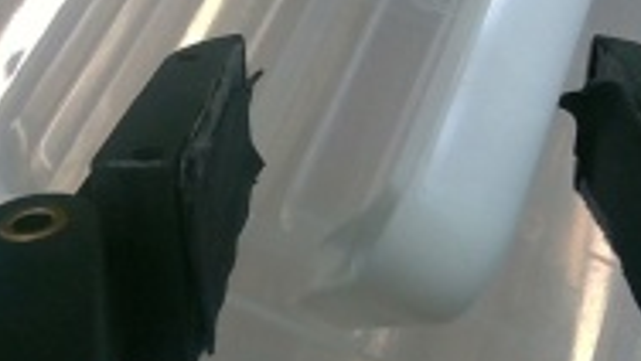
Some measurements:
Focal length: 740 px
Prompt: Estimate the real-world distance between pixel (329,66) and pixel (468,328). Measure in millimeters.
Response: That's roughly 123 mm.

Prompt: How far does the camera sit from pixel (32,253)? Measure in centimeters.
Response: Somewhere near 7 cm.

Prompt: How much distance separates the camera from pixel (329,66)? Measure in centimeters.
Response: 32 cm or so.

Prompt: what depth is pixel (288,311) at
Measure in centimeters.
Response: Roughly 29 cm.

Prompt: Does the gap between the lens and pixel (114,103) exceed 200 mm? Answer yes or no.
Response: yes

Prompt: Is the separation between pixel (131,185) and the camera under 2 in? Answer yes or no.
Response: no

